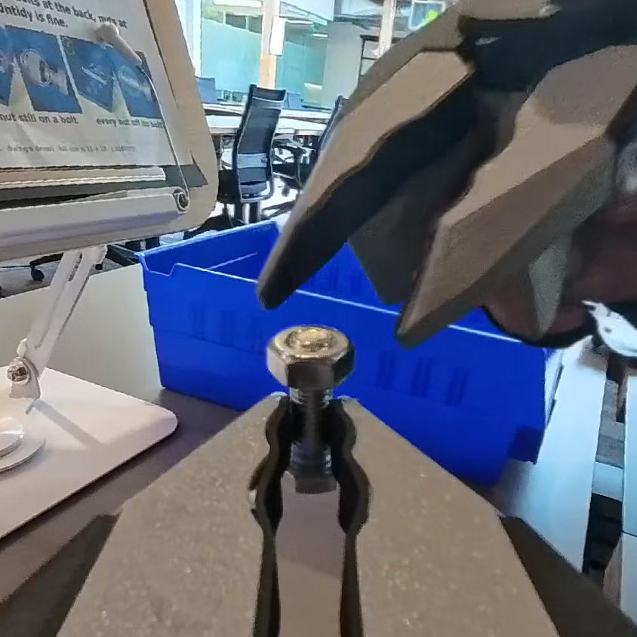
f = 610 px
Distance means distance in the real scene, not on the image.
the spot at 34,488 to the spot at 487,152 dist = 11.1 inches
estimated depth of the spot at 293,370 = 5.0 inches
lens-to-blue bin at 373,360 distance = 15.4 inches
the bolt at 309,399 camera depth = 5.1 inches
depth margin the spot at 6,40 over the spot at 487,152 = 3.9 inches
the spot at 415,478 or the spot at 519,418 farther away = the spot at 519,418
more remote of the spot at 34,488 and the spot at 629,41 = the spot at 34,488
